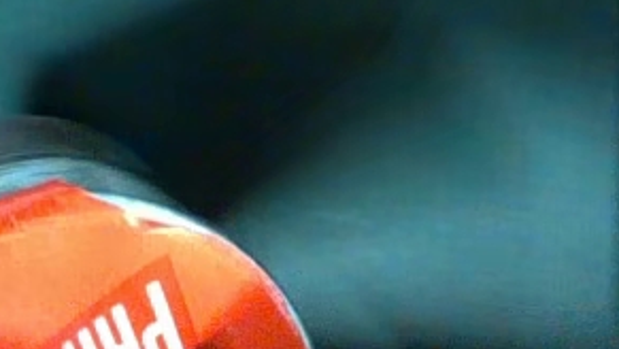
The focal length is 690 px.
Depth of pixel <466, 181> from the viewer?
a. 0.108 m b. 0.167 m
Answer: b
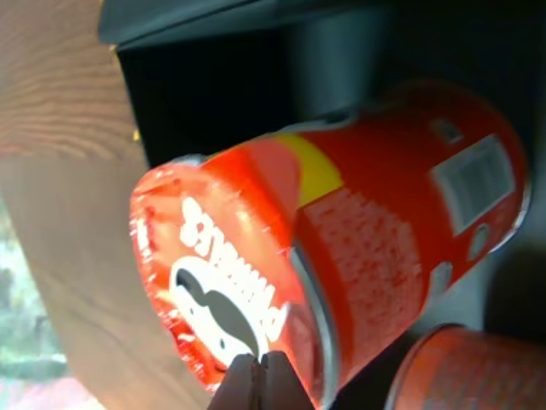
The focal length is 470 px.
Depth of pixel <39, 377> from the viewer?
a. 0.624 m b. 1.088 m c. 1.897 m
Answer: b
